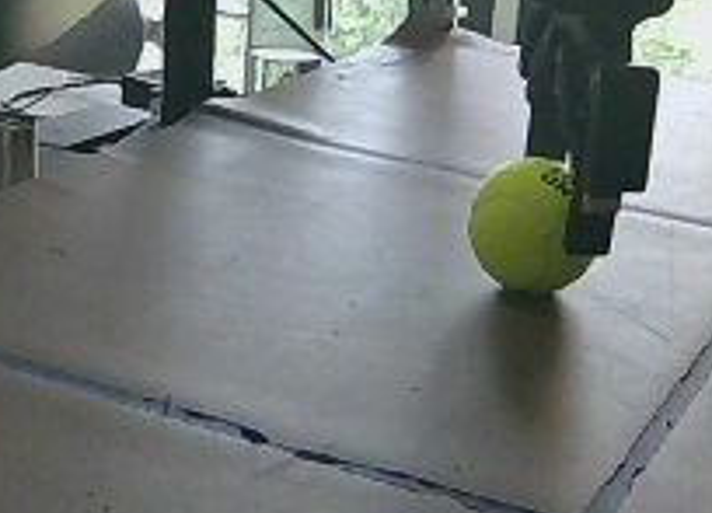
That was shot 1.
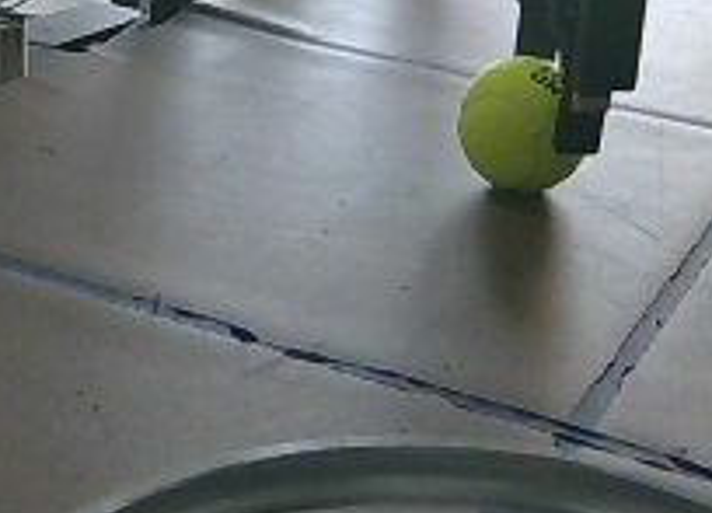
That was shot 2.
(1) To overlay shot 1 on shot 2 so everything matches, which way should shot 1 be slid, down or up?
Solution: up
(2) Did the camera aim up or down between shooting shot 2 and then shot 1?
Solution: up
